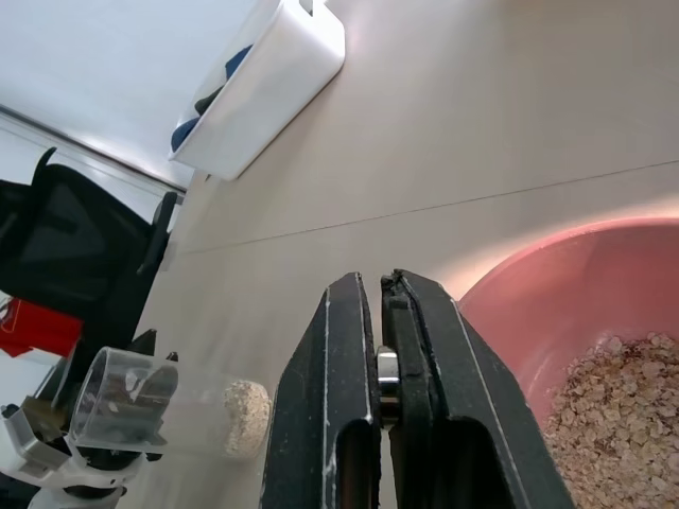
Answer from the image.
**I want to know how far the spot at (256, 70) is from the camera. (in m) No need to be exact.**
0.44m

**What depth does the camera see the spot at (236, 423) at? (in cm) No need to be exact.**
32cm

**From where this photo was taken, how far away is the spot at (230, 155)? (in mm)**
531mm

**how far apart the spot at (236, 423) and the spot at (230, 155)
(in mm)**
334mm

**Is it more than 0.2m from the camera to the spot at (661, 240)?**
no

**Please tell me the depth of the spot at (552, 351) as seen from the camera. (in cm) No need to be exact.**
16cm

